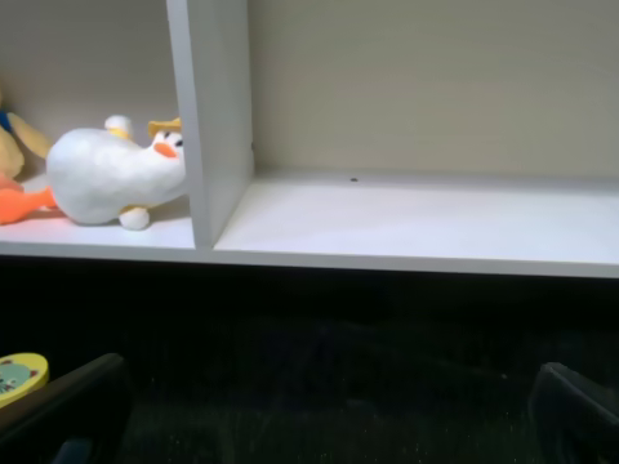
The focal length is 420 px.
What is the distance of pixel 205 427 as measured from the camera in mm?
287

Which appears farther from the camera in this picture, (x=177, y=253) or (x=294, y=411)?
(x=177, y=253)

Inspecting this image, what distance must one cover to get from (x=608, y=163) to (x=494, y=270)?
27.3 centimetres

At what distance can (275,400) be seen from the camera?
308 mm

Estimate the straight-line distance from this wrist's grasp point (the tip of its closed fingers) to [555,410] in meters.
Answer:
0.048

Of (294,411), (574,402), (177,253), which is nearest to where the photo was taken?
(574,402)

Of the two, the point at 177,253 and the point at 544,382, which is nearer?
the point at 544,382

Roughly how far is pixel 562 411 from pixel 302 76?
16.51 inches

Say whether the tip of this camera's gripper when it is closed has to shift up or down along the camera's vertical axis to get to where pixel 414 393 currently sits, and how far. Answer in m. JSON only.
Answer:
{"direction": "down", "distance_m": 0.090}

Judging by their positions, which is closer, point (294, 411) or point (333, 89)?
point (294, 411)

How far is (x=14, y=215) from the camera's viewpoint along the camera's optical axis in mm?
355

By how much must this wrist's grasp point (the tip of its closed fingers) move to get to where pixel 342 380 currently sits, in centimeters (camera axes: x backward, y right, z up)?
(-22.4, 2.0, -8.3)

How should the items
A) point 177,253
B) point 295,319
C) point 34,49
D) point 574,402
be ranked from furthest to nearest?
point 34,49
point 295,319
point 177,253
point 574,402

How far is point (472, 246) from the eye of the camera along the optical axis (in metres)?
0.320

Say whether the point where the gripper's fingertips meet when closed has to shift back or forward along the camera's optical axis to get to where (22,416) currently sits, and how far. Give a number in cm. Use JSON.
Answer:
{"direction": "back", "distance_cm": 2.7}

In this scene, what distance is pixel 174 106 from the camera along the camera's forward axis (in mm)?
432

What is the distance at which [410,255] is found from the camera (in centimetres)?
30.8

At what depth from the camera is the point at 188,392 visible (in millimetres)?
315

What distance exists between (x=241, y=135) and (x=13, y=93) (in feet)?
0.791

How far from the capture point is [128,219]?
0.343m

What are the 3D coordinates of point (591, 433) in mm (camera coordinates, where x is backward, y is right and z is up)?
(-73, 51, -36)

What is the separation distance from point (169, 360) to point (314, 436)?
0.452ft

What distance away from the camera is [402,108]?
1.480ft

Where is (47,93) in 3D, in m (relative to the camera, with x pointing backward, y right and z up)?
(-0.439, -0.264, 0.140)

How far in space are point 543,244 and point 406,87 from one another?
216 millimetres

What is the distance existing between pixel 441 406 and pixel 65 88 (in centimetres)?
45.6

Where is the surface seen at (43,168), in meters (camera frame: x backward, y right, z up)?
(-0.452, -0.276, 0.066)
